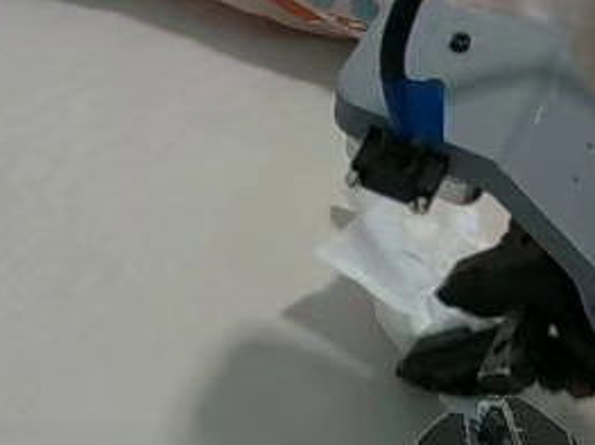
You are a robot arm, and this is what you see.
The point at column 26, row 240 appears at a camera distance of 40.4 cm.
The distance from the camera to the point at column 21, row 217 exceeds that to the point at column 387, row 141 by 17.0 cm.
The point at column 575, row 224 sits 24.5 cm from the camera.
